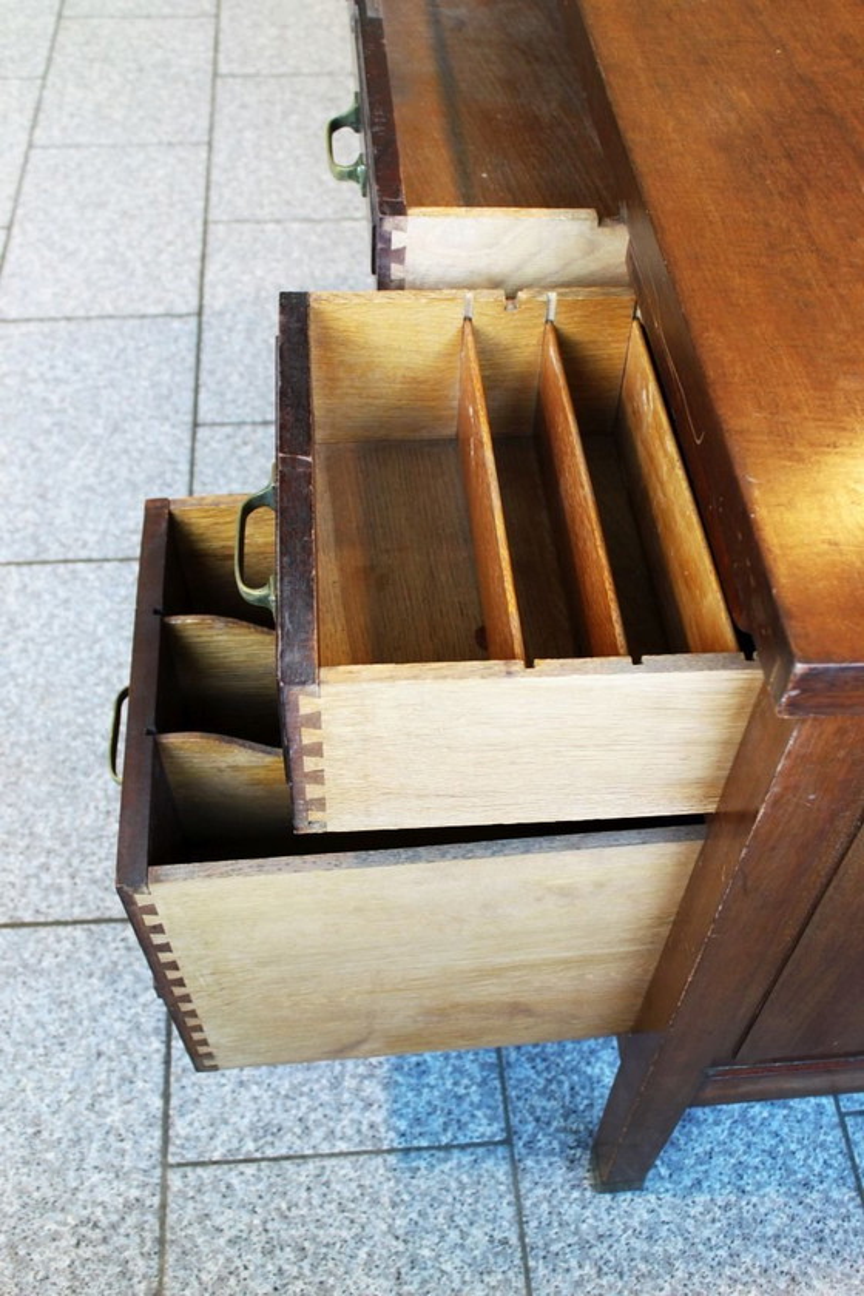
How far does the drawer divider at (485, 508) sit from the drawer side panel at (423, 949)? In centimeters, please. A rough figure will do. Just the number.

33

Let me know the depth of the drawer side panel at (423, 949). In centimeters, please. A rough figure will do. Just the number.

136

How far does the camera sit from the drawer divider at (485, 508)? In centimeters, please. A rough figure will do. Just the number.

132

